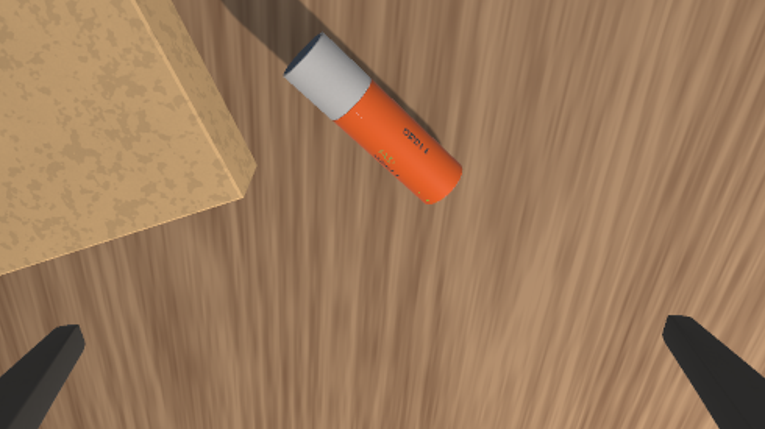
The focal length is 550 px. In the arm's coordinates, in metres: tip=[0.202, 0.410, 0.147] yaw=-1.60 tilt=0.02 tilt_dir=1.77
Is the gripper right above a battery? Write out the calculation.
Battery: pixel (373, 119)
Spot straight below the gripper: (374, 140)
Error right in the image ≈ 0.000 m
Error up in the image ≈ 0.007 m
Image right, in the arm's axes = (cos(yaw), sin(yaw)) = (cos(-1.60), sin(-1.60)) = (-0.029, -1.000)
Image up, in the arm's axes = (-sin(yaw), cos(yaw)) = (1.000, -0.029)
Move = error right × image right + error up × image up = 0.000 × (-0.029, -1.000) + 0.007 × (1.000, -0.029) = (0.007, 0.000) m
Goal = tip + move = (0.202, 0.410) + (0.007, 0.000) = (0.209, 0.410) m
Distance to move = √(0.007² + 0.000²) = 0.007 m
Lined up (within 0.02 m)? 0.007 < 0.02, so yes
